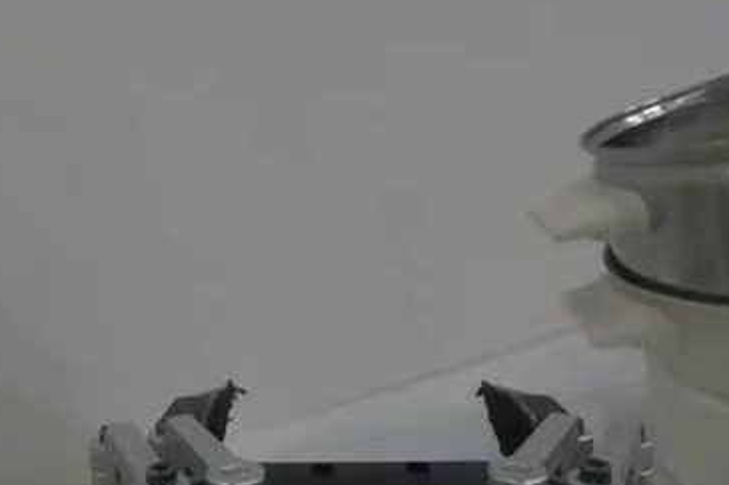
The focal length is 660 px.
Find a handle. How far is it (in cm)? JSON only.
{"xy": [594, 212], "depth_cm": 33.9}
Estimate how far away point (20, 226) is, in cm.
65.2
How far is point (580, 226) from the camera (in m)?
0.34
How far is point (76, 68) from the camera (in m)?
0.62
